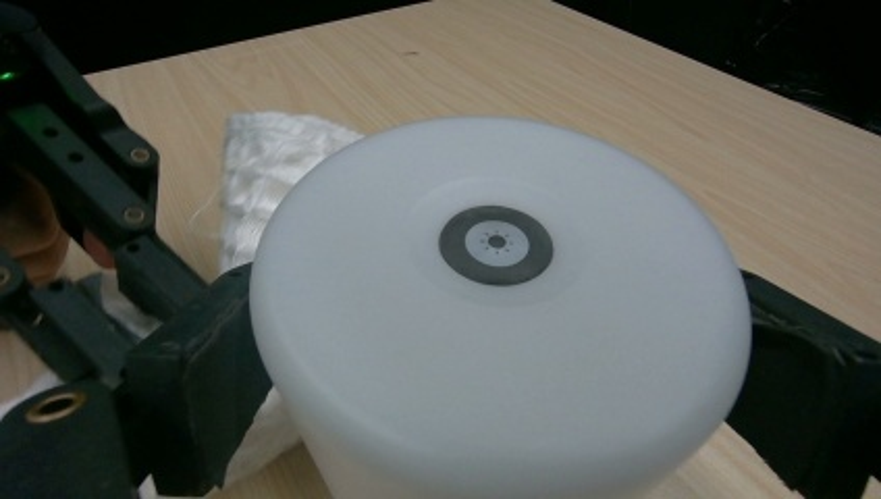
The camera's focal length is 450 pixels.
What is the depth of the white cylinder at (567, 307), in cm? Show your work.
True size ≈ 6.5 cm
Endpoints: (252, 307), (746, 307)
Size in the image = 746 - 252 = 494 px
Distance from the camera = focal length * true size / size in the image = 450 * 6.5 / 494 = 5.9 cm
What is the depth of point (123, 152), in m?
0.13
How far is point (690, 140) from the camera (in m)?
0.32
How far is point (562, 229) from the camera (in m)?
0.07
